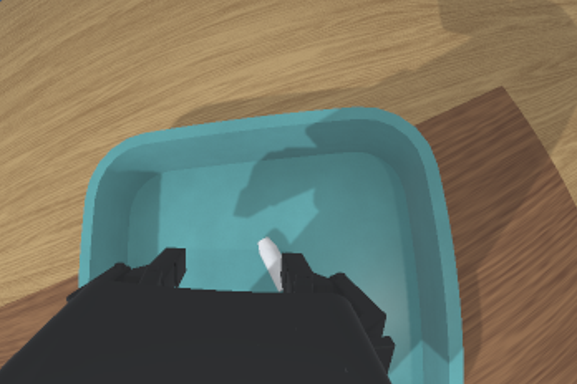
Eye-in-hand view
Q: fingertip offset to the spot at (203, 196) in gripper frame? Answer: 2.4 centimetres to the left, 2.2 centimetres up, 6.1 centimetres forward
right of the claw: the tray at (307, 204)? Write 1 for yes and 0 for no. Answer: 1
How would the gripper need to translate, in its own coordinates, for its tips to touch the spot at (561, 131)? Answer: 26.1 centimetres to the right, 7.7 centimetres up, 4.2 centimetres forward
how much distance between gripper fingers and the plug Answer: 3.2 centimetres
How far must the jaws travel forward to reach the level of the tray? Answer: 4.8 centimetres
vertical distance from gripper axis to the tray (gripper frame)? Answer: 2.0 centimetres up
